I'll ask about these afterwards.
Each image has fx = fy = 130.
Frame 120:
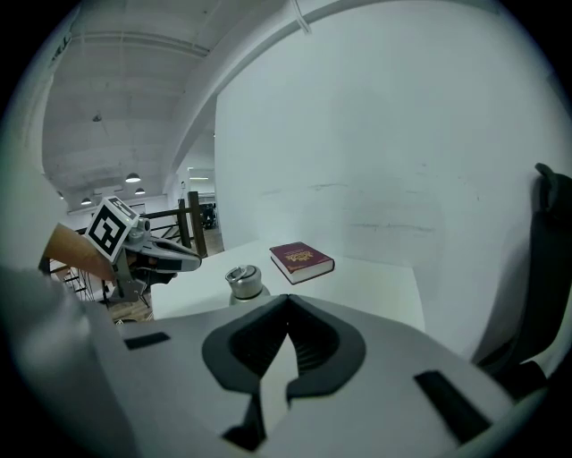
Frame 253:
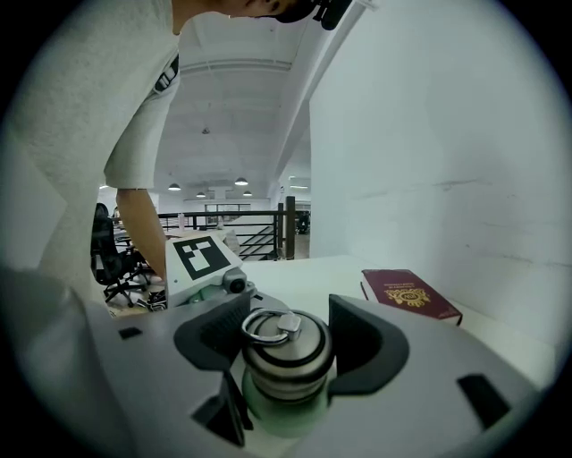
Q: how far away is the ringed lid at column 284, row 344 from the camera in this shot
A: About 7.0 cm.
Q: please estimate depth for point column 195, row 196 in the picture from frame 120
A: About 195.7 cm.
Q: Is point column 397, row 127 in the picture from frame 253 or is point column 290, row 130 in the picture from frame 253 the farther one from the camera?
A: Point column 290, row 130 in the picture from frame 253.
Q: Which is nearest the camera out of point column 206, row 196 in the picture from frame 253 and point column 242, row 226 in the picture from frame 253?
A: Point column 242, row 226 in the picture from frame 253.
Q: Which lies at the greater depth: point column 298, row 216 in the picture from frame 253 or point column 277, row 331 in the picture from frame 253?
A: Point column 298, row 216 in the picture from frame 253.
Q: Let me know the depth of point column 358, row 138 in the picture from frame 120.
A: About 40.0 cm.
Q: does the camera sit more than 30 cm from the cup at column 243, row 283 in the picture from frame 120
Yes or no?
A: No.
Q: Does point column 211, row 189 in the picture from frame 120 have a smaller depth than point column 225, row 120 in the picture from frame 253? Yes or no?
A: No.
